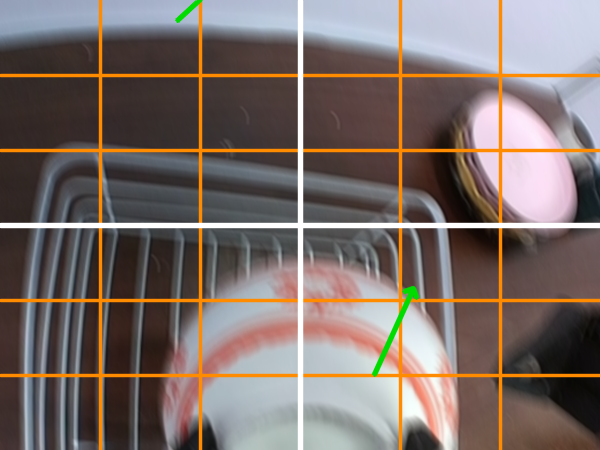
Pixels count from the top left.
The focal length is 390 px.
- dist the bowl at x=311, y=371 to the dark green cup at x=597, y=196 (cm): 60.7
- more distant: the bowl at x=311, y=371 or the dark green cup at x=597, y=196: dark green cup
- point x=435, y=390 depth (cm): 10.8
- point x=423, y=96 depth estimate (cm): 53.1
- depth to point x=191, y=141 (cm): 38.9
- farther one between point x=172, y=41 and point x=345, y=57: point x=345, y=57
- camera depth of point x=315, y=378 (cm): 9.5
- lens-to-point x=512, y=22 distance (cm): 53.1
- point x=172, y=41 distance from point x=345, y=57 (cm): 23.1
